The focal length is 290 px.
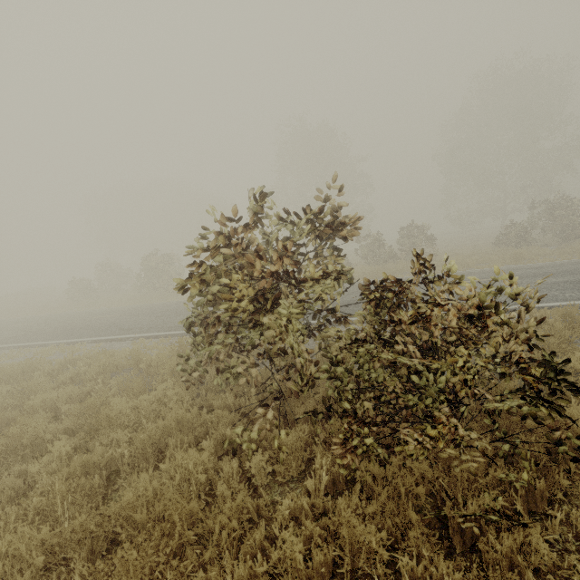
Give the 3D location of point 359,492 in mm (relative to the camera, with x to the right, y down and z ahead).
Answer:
(807, 2359, 3377)

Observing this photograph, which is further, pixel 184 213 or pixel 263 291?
pixel 184 213

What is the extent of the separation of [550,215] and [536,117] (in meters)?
13.7

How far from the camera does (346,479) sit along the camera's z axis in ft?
11.7

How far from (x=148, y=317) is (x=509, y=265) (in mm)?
18624

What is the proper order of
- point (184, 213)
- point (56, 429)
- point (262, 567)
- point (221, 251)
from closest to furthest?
1. point (262, 567)
2. point (221, 251)
3. point (56, 429)
4. point (184, 213)

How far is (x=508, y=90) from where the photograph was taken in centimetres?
2942

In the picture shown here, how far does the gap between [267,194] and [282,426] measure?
3407 mm

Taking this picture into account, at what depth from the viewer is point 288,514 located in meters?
3.17

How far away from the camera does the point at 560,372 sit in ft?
7.50

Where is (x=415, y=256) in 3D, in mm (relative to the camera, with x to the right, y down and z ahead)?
(1205, -326, 2785)

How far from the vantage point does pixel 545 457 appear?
2.98 meters

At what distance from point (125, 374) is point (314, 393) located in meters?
5.22

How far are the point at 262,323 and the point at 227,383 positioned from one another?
10.7ft

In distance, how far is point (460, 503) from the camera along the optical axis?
278cm

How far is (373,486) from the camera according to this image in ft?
10.00

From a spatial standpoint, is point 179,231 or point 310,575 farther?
point 179,231

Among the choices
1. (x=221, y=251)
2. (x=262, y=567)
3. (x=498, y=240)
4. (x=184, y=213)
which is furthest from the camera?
(x=184, y=213)

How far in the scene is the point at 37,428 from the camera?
4906 mm

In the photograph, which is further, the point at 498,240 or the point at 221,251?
the point at 498,240

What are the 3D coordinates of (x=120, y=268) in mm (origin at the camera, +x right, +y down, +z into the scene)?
(-17111, -2145, 29203)

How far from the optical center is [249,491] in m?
3.61
